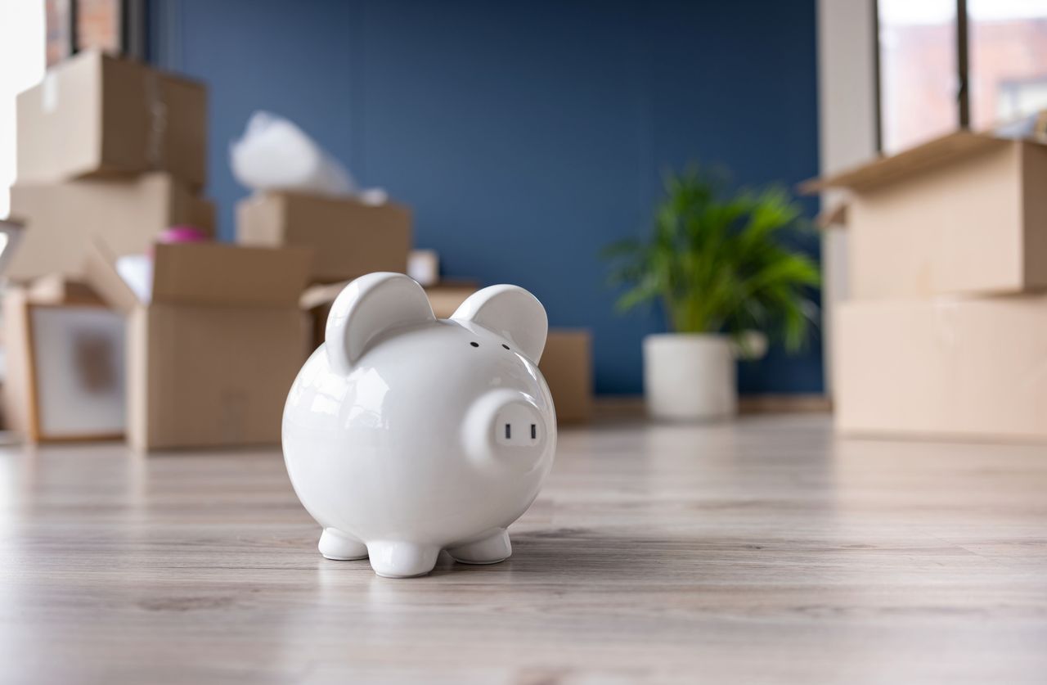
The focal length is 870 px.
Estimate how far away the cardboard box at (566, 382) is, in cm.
285.4
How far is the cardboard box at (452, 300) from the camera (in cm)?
265.9
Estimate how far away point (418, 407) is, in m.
0.689
